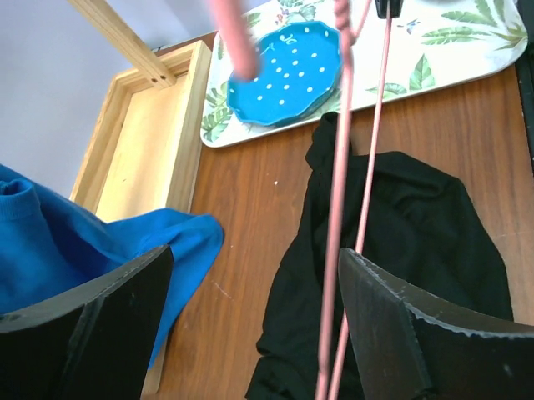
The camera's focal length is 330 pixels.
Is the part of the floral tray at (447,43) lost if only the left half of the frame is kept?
Yes

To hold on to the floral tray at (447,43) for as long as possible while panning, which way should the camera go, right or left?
Right

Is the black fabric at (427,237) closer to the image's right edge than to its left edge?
Yes

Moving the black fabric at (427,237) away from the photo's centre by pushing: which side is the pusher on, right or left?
Left

